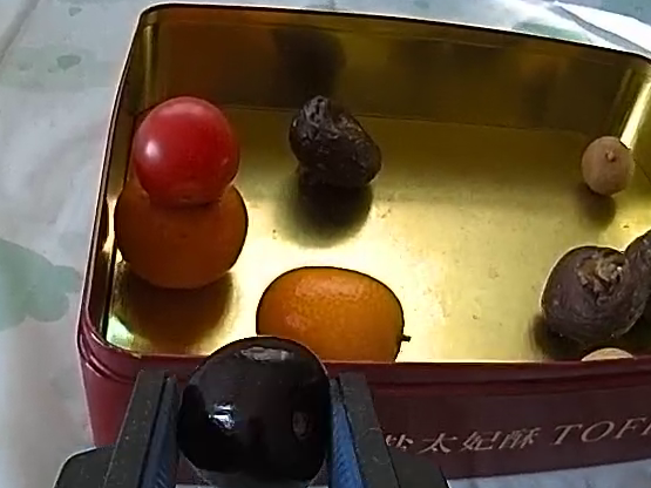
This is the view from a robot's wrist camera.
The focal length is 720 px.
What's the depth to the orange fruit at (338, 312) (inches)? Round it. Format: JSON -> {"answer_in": 7}
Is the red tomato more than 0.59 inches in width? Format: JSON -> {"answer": true}
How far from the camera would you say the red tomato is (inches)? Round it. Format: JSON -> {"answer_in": 8}
